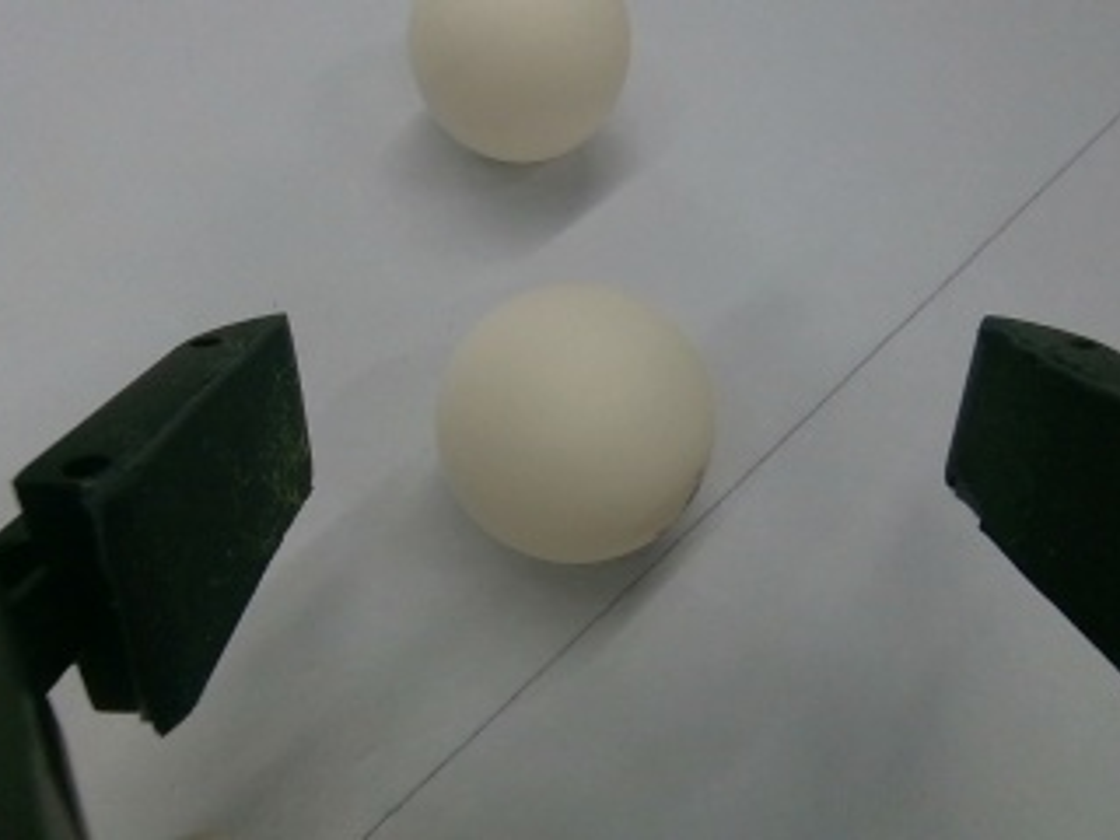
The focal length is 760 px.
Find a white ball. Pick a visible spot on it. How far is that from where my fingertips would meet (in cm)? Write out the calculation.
Where the fingertips would meet: at (613, 386), depth ≈ 10.8 cm
White ball: at (579, 407), depth ≈ 9.7 cm
Forward = object depth − fingertip depth = 9.7 − 10.8 = -1.1 cm
Right of the fingertips ≈ -0.5 cm
Down from the fingertips ≈ 0.3 cm
Straight-line distance = √(forward² + right² + down²) = √((-1.1)² + (-0.5)² + 0.3²) = 1.2 cm
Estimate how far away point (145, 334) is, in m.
0.131
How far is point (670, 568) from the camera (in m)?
0.125
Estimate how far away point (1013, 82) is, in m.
0.177
